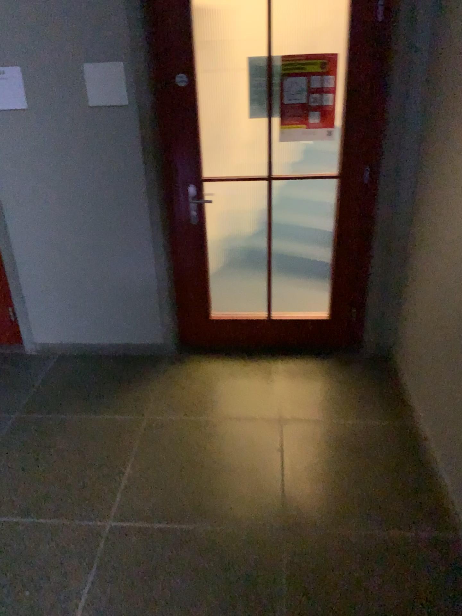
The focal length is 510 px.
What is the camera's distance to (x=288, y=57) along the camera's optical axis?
8.45ft

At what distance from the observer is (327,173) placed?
283 cm

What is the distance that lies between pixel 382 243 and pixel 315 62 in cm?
103

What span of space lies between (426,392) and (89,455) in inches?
64.9

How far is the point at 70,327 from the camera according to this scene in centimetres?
331

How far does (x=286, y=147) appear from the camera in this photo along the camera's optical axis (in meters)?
2.78

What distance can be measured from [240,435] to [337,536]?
710 millimetres

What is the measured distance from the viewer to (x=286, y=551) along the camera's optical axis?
199cm

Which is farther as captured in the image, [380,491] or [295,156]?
[295,156]

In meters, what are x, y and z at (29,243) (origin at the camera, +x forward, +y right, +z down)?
(3.06, -1.20, -0.35)

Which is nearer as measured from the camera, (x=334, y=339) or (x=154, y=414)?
(x=154, y=414)

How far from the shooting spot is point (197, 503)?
221 cm

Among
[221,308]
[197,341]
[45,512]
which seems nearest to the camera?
[45,512]

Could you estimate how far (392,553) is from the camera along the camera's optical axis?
6.44 ft

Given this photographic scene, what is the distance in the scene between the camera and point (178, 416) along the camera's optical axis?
2740 mm

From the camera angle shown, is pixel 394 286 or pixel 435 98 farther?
pixel 394 286

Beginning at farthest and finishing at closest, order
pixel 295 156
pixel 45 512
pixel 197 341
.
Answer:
pixel 197 341
pixel 295 156
pixel 45 512

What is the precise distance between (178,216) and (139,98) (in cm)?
67

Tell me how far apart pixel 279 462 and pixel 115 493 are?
0.76 metres

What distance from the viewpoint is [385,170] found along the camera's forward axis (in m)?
2.74

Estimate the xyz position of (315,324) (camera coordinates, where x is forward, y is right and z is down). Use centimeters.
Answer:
(327, 54, 15)

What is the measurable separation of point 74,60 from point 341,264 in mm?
1820

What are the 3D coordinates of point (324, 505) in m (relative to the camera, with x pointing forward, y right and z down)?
(2.18, 0.40, 0.87)
